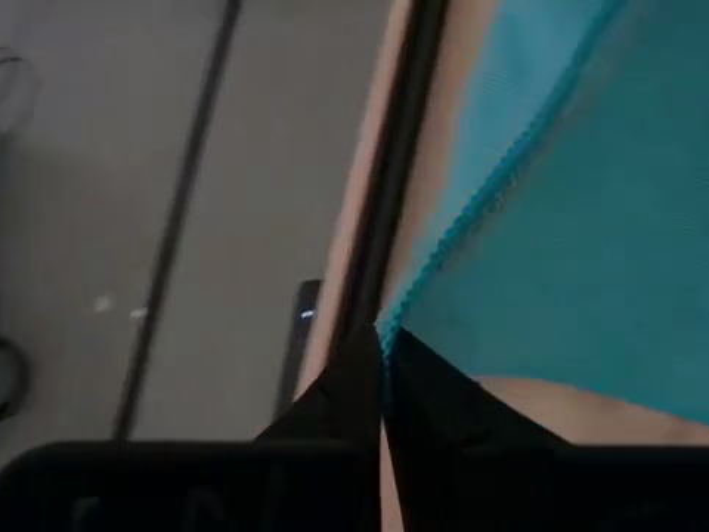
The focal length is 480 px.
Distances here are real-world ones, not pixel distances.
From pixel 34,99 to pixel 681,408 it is 2196 mm.
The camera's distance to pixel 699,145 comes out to 230 mm.
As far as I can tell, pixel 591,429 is 228 mm from the camera.
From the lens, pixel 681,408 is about 216 mm away.
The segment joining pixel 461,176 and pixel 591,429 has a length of 146 mm.
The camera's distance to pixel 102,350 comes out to 1485 mm.
